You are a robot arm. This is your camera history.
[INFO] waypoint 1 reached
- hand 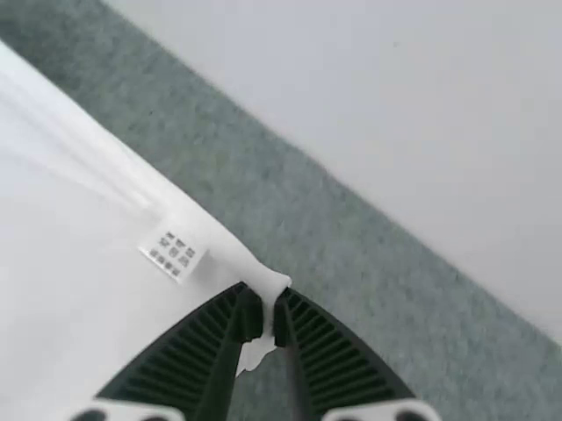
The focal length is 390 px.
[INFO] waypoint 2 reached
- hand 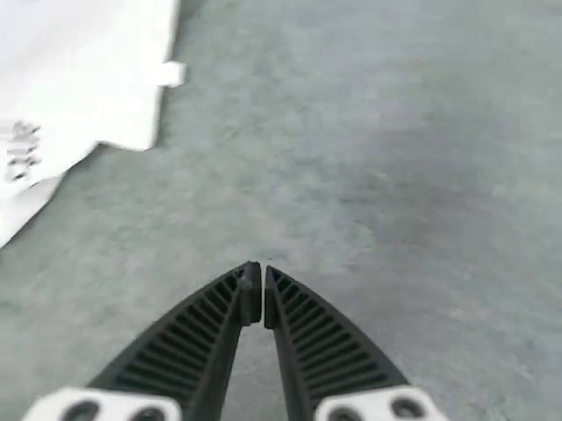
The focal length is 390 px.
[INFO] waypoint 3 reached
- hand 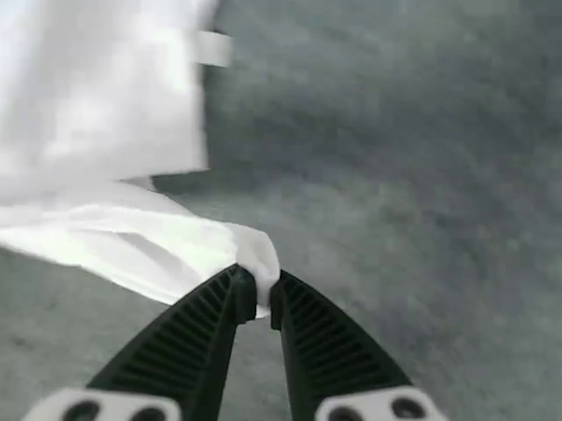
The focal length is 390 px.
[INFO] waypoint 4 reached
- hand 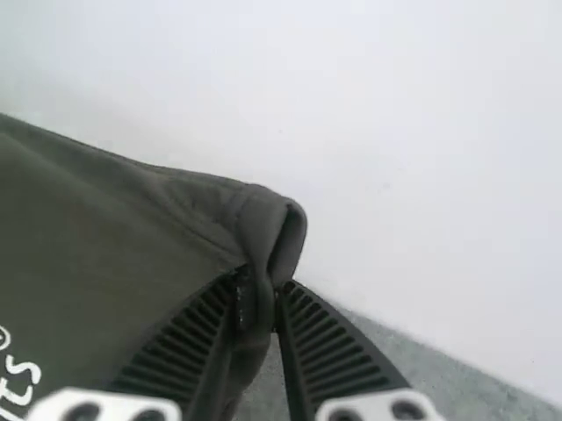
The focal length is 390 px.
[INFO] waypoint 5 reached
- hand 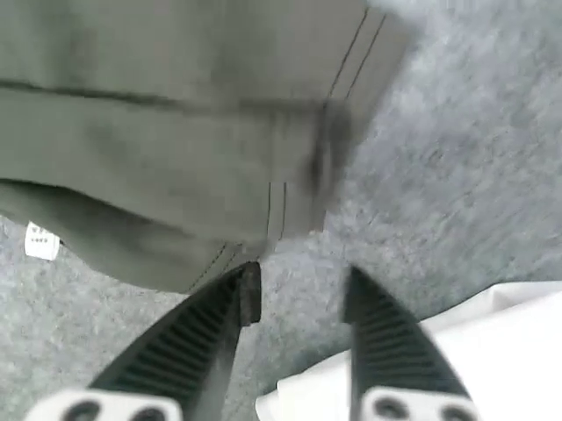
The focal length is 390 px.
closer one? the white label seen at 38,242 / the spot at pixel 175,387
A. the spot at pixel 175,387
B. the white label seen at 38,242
A.
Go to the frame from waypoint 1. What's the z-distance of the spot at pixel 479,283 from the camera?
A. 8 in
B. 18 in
B.
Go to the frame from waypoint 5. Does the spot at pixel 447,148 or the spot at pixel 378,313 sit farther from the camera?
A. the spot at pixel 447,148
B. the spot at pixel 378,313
A.
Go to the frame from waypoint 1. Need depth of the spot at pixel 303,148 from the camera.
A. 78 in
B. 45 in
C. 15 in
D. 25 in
C.
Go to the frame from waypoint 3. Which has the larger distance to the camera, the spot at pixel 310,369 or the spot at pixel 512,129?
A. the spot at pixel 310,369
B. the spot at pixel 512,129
B.
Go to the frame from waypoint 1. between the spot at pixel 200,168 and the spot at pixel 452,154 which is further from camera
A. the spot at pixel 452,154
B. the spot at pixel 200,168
A.
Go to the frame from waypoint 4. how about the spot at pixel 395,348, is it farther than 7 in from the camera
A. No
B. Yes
B.
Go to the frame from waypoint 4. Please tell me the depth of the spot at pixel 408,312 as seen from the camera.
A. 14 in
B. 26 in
A.
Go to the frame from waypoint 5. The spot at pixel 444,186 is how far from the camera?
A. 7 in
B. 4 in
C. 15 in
A.
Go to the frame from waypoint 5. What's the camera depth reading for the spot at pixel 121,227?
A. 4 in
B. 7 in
B.
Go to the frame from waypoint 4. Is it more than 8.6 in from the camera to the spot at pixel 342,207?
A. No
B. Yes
B.
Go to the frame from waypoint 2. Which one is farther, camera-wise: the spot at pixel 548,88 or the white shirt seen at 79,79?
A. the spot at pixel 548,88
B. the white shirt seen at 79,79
A.
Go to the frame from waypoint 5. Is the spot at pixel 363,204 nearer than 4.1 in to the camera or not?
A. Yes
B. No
B.
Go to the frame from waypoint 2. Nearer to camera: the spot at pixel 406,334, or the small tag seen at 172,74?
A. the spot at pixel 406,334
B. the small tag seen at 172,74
B.
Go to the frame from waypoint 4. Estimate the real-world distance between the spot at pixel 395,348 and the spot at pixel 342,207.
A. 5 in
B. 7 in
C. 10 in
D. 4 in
A.
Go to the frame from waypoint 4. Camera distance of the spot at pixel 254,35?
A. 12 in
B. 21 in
A.
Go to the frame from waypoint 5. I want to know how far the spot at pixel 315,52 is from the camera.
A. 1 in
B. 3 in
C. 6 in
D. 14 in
C.
